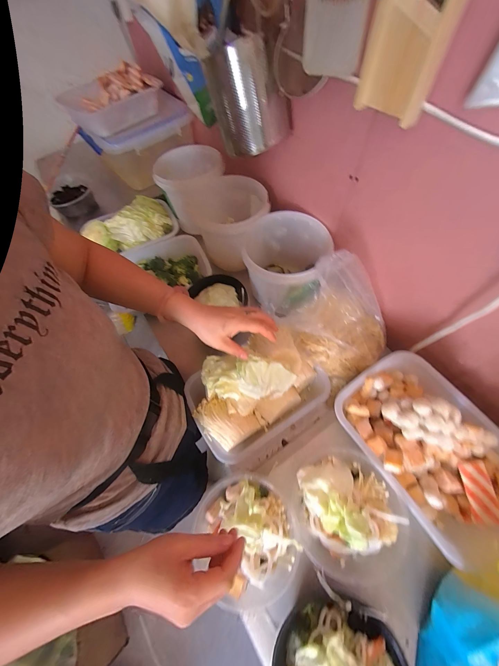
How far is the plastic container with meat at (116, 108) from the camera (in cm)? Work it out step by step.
Edge pixels: (86, 142), (175, 98)
Actual size ≈ 32.9 cm
Size in pixels = √((175 - 86)² + (142 - 98)²) = 99 px
Focal length ≈ 250 px
Distance = focal length × actual size / size in pixels = 250 × 32.9 / 99 = 83.1 cm
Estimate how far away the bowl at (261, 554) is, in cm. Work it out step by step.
Edge pixels: (228, 476), (268, 606)
Actual size ≈ 20.7 cm
Size in pixels = √((268 - 228)² + (606 - 476)²) = 136 px
Distance = focal length × actual size / size in pixels = 250 × 20.7 / 136 = 38.1 cm
